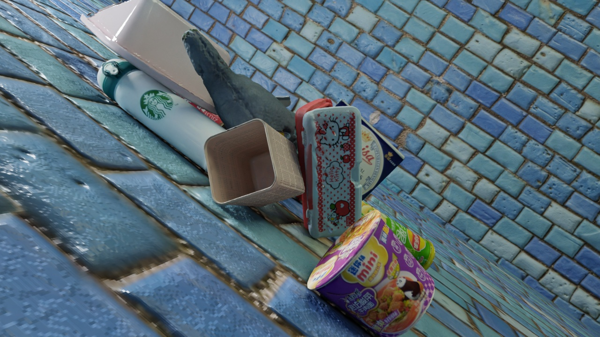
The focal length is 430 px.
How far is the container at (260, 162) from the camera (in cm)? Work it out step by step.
Opposite edges: (205, 162), (298, 162)
Physical span across the view ≈ 12.2 cm
Span in pixels = 298 - 205 = 93 px
Depth = focal length × physical span / span in pixels = 430 × 12.2 / 93 = 56.4 cm
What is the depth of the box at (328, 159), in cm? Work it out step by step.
Opposite edges: (327, 98), (331, 237)
Physical span across the view ≈ 19.9 cm
Span in pixels = √((331 - 327)² + (237 - 98)²) = 139 px
Depth = focal length × physical span / span in pixels = 430 × 19.9 / 139 = 61.6 cm
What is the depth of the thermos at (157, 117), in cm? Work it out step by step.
Opposite edges: (101, 65), (205, 143)
Physical span across the view ≈ 18.9 cm
Span in pixels = √((205 - 101)² + (143 - 65)²) = 130 px
Depth = focal length × physical span / span in pixels = 430 × 18.9 / 130 = 62.5 cm
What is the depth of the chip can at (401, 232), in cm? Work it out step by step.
Opposite edges: (362, 201), (432, 261)
Physical span across the view ≈ 17.5 cm
Span in pixels = √((432 - 362)² + (261 - 201)²) = 92 px
Depth = focal length × physical span / span in pixels = 430 × 17.5 / 92 = 81.8 cm
